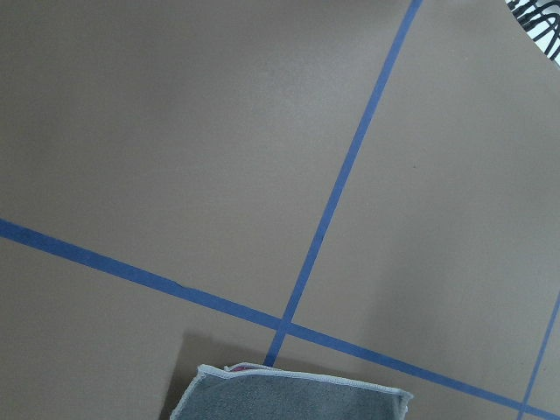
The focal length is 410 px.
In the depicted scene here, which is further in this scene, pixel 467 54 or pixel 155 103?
pixel 467 54

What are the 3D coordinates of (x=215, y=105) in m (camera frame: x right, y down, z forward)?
(-0.048, -0.079, 0.304)

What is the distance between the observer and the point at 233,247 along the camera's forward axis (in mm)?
321

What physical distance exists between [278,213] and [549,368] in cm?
47.2

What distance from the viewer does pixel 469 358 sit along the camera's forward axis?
0.466 meters

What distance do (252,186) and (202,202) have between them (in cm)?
4.2

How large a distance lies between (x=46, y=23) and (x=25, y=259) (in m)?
0.148

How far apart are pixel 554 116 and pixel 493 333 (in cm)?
27.6

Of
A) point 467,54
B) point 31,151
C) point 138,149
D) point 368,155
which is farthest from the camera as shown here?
point 467,54

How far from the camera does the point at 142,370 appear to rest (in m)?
0.296

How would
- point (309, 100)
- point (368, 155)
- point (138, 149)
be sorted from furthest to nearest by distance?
point (368, 155) → point (309, 100) → point (138, 149)

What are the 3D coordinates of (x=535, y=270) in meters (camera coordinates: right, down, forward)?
(0.323, 0.075, 0.511)

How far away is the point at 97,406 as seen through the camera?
28.4cm

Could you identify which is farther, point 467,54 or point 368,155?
point 467,54

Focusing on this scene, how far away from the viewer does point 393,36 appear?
37.5cm

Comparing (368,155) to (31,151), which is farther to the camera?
(368,155)

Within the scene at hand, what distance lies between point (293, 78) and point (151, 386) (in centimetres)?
26.3

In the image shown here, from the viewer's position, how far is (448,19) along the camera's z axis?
40.4 centimetres

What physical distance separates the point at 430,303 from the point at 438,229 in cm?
7.8

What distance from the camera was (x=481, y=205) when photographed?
45.3cm

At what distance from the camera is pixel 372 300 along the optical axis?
0.393m

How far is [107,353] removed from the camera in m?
0.284

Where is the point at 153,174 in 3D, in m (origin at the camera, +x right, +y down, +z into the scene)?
(-0.089, -0.026, 0.288)
